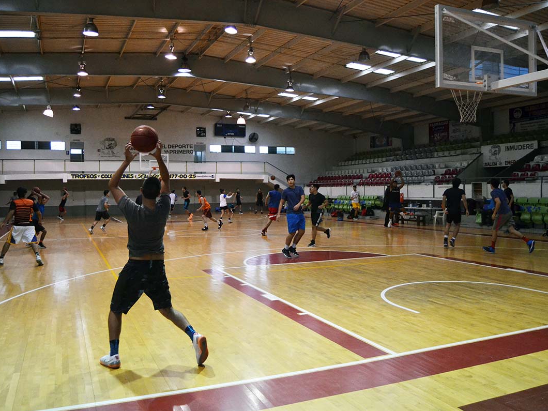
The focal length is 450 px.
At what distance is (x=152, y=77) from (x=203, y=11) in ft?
35.9

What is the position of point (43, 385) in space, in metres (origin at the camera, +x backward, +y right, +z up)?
(-3.56, -1.83, -1.43)

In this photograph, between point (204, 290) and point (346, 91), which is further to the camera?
point (346, 91)

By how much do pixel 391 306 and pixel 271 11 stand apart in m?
10.3

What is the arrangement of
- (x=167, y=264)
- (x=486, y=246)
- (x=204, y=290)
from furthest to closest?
(x=486, y=246) > (x=167, y=264) > (x=204, y=290)

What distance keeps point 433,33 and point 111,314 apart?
14.5 meters

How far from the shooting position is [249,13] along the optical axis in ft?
42.5

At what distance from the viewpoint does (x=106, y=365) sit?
3943 mm

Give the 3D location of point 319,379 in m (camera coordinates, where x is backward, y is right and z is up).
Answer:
(-3.71, 0.37, -1.42)

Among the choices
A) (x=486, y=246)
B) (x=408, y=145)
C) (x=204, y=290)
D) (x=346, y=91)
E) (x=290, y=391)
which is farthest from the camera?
(x=408, y=145)

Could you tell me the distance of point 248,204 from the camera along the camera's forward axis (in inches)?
1334

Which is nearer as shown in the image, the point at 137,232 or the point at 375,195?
the point at 137,232

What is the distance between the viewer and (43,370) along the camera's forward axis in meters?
3.88

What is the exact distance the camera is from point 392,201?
58.5 ft

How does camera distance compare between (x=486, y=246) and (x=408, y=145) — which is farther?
(x=408, y=145)

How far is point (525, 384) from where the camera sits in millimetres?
3590

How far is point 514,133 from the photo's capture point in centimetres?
2468

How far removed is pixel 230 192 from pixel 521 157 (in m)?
18.9

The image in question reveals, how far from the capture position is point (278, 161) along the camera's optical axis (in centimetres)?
3414

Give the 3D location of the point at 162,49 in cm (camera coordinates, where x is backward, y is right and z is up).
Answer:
(-1763, -437, 608)

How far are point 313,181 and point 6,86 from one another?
827 inches

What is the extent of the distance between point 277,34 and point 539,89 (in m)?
10.2

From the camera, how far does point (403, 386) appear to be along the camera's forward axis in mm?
3568
